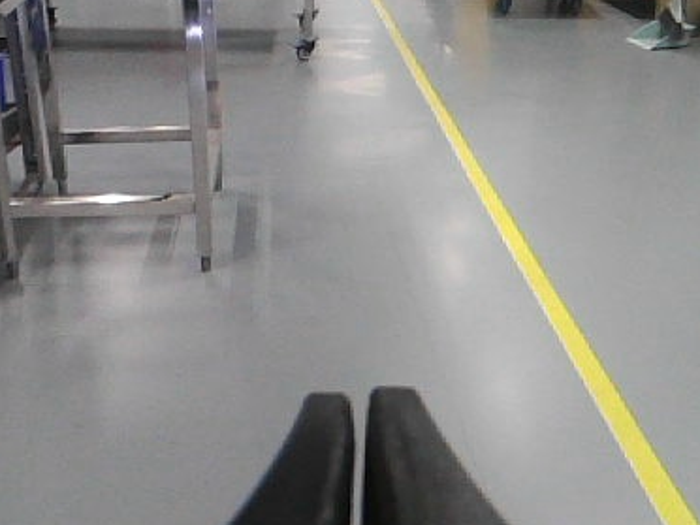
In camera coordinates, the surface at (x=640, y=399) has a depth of 1.8 meters.
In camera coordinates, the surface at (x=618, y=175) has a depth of 3.0 meters.
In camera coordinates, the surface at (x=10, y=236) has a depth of 2.2 meters.
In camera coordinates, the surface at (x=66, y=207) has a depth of 2.2 meters.
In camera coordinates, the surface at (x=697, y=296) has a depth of 2.2 meters.
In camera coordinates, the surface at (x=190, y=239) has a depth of 2.5 meters.
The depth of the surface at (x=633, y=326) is 2.1 meters.
